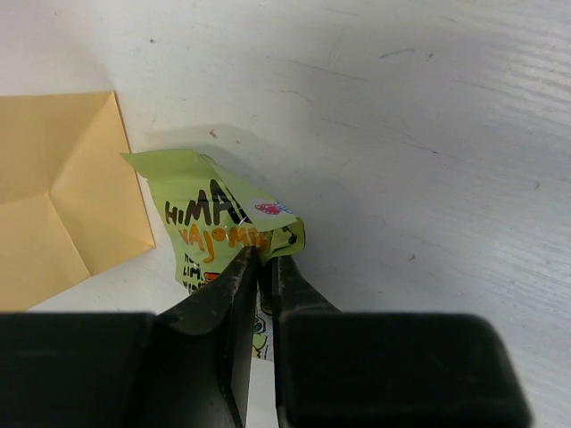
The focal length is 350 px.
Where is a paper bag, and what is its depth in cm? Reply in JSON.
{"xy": [74, 220], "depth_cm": 14.9}
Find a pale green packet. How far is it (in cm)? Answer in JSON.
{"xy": [215, 214], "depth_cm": 14.3}
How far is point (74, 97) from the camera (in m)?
0.147
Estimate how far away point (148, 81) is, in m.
0.154
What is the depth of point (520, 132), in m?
0.105
